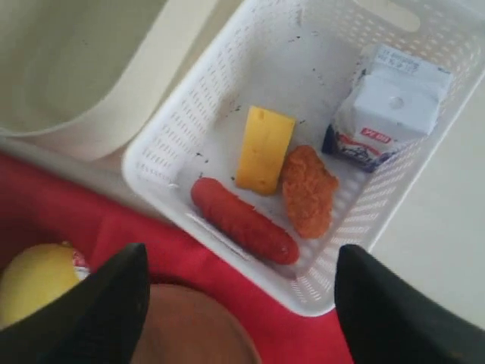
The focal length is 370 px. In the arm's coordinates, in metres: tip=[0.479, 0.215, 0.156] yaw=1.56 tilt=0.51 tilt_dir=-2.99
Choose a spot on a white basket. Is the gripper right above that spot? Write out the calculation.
White basket: at (164, 151)
Where the gripper would land: (257, 245)
Offset right in the picture: about -0.065 m
Offset up in the picture: about 0.064 m
Picture right, in the arm's axes = (cos(yaw), sin(yaw)) = (cos(1.56), sin(1.56)) = (0.011, 1.000)
Picture up, in the arm's axes = (-sin(yaw), cos(yaw)) = (-1.000, 0.011)
Move = offset right * picture right + offset up * picture up = -0.065 * (0.011, 1.000) + 0.064 * (-1.000, 0.011) = (-0.065, -0.064) m
Goal = tip + move = (0.479, 0.215) + (-0.065, -0.064) = (0.414, 0.151) m
Length of the move = sqrt((-0.065)^2 + (-0.064)^2) = 0.091 m
Lined up (within 0.02 m)? 0.091 >= 0.02, so no
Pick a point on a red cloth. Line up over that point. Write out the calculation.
Red cloth: at (83, 220)
Where the gripper would land: (257, 245)
Offset right in the picture: about -0.137 m
Offset up in the picture: about 0.017 m
Picture right, in the arm's axes = (cos(yaw), sin(yaw)) = (cos(1.56), sin(1.56)) = (0.011, 1.000)
Picture up, in the arm's axes = (-sin(yaw), cos(yaw)) = (-1.000, 0.011)
Move = offset right * picture right + offset up * picture up = -0.137 * (0.011, 1.000) + 0.017 * (-1.000, 0.011) = (-0.019, -0.137) m
Goal = tip + move = (0.479, 0.215) + (-0.019, -0.137) = (0.460, 0.078) m
Length of the move = sqrt((-0.019)^2 + (-0.137)^2) = 0.138 m
Lined up to begin with (within 0.02 m)? 0.138 >= 0.02, so no
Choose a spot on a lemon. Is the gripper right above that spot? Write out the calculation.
Lemon: at (33, 284)
Where the gripper would land: (257, 245)
Offset right in the picture: about -0.146 m
Offset up in the picture: about -0.026 m
Picture right, in the arm's axes = (cos(yaw), sin(yaw)) = (cos(1.56), sin(1.56)) = (0.011, 1.000)
Picture up, in the arm's axes = (-sin(yaw), cos(yaw)) = (-1.000, 0.011)
Move = offset right * picture right + offset up * picture up = -0.146 * (0.011, 1.000) + (-0.026) * (-1.000, 0.011) = (0.024, -0.146) m
Goal = tip + move = (0.479, 0.215) + (0.024, -0.146) = (0.503, 0.069) m
Length of the move = sqrt(0.024^2 + (-0.146)^2) = 0.148 m
Lined up (within 0.02 m)? 0.148 >= 0.02, so no
